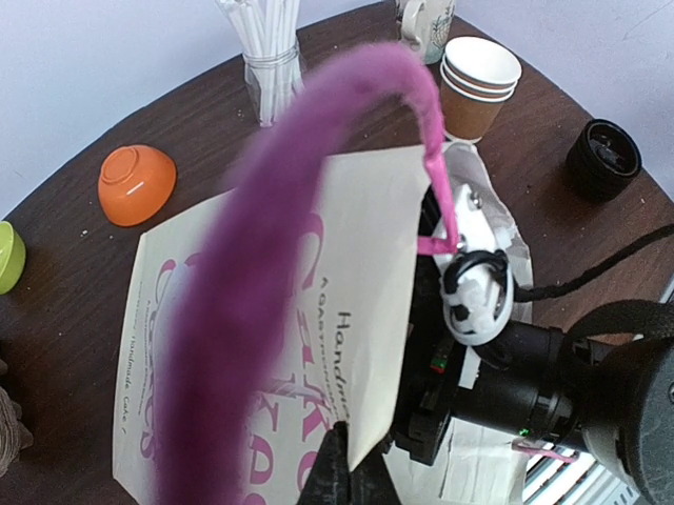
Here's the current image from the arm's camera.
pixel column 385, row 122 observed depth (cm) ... 43.9
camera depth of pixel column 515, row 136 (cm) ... 43.0
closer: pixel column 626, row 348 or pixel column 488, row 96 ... pixel column 626, row 348
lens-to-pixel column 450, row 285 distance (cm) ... 11.1
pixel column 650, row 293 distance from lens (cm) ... 33.9
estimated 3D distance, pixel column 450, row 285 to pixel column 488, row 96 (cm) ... 30.9
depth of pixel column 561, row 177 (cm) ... 40.4
